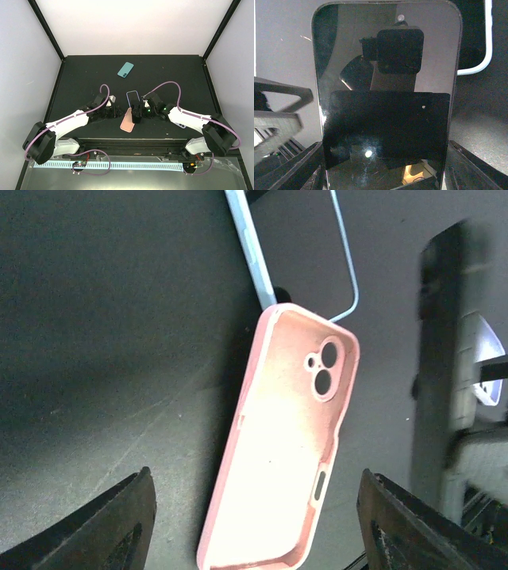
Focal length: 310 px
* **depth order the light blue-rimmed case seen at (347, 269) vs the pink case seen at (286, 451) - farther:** light blue-rimmed case
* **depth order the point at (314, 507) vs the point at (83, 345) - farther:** point at (314, 507)
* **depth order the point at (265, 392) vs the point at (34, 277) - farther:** point at (265, 392)
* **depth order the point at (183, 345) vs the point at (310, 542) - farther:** point at (310, 542)
